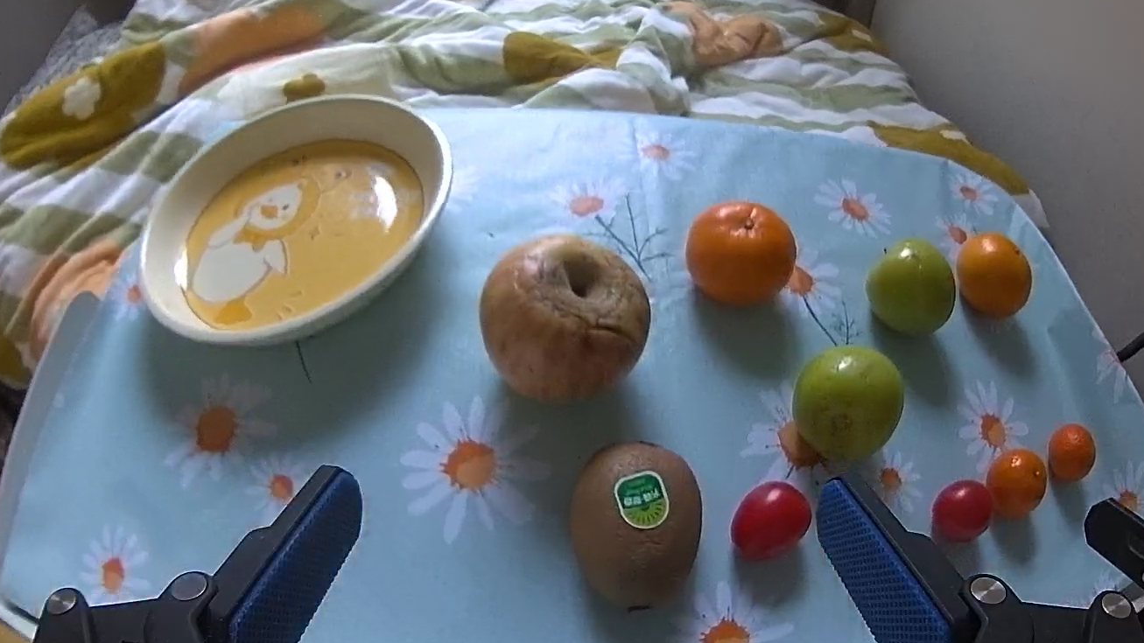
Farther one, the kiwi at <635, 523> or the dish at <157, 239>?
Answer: the dish
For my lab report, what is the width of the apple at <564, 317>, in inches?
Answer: 2.7 inches
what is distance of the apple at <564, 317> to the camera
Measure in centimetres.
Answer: 19.8 centimetres
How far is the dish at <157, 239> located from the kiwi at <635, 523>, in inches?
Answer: 12.1 inches
